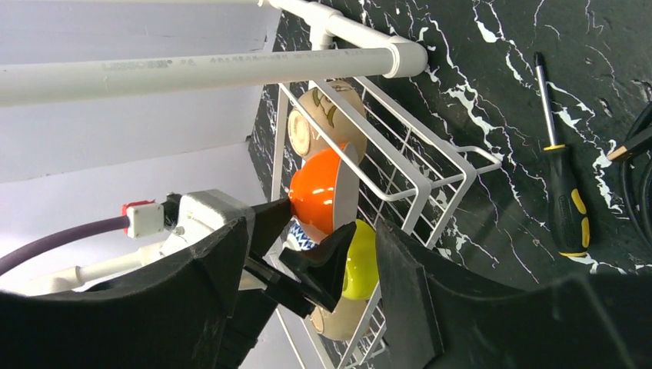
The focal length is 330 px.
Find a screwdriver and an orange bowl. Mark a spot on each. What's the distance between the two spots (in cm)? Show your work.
Screwdriver: pixel (567, 209), depth ≈ 24.3 cm
Orange bowl: pixel (324, 184), depth ≈ 30.2 cm
Offset in the image plane ≈ 18.0 cm
Depth offset = 30.2 − 24.3 = 5.9 cm
Straight-line distance = √(offset in the image plane² + depth offset²) = √(18.0² + 5.9²) = 18.9 cm
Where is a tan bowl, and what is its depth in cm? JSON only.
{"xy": [308, 142], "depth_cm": 39.8}
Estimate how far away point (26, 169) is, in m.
0.79
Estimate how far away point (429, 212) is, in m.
0.40
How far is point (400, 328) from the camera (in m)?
0.10
